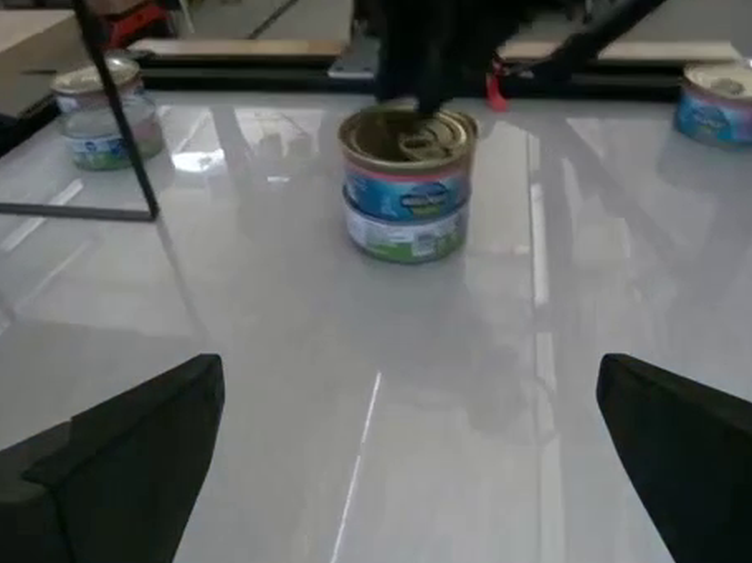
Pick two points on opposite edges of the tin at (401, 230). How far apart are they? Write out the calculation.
Actual span ≈ 7.7 cm
Edges: (348, 226), (465, 236)
Span in the image = √((465 - 348)² + (236 - 226)²) = 117 px
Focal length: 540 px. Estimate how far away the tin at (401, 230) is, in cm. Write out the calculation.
Depth = focal length · actual span / span in the image = 540 · 7.7 / 117 = 35.5 cm
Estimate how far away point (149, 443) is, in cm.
7.7
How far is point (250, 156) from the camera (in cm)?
47.3
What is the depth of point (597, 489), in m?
0.23
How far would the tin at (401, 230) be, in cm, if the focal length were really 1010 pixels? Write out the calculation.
Depth = focal length · actual span / span in the image = 1010 · 7.7 / 117 = 66.5 cm
